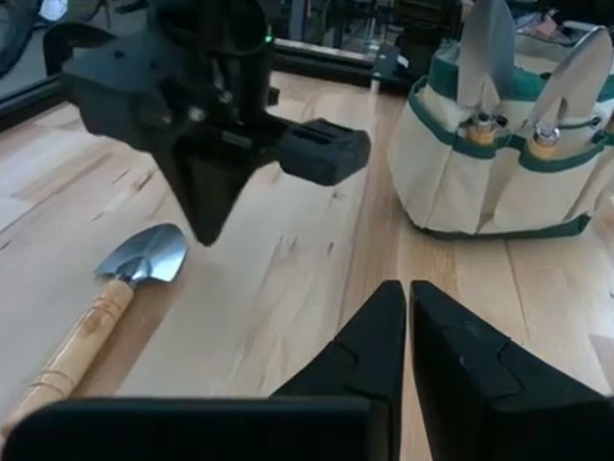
distance camera to the silver blade at (147,257): 314 millimeters
the outer handle at (59,377) distance from lens: 230 millimeters
required jaw opening for the silver blade at (147,257): 48 millimeters
straight-line distance the silver blade at (147,257) to the outer handle at (59,377): 100 millimeters
